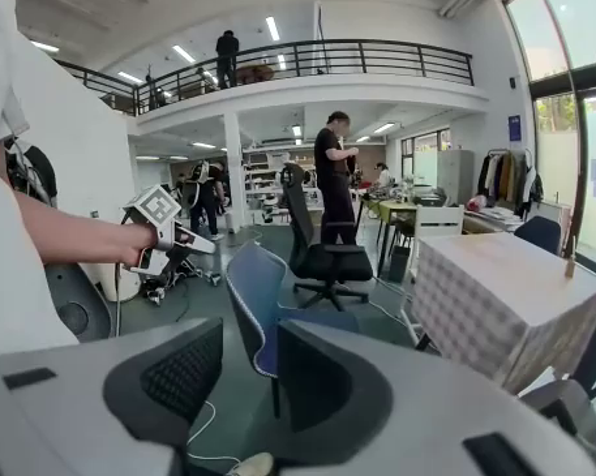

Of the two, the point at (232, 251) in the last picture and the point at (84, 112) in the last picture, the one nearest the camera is the point at (84, 112) in the last picture.
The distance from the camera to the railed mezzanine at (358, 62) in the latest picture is 10.2 ft.
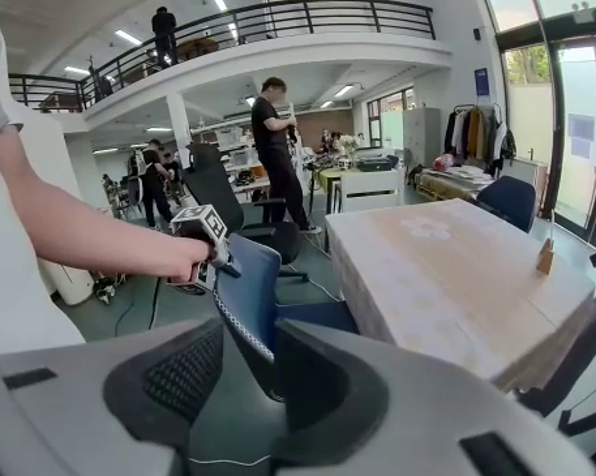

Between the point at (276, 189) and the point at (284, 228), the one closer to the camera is the point at (284, 228).
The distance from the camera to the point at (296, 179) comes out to 7.0 ft.
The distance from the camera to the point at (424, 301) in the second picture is 1.3 ft.
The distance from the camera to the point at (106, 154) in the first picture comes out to 4.9 ft.
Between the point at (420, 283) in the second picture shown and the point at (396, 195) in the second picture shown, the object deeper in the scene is the point at (396, 195) in the second picture shown.
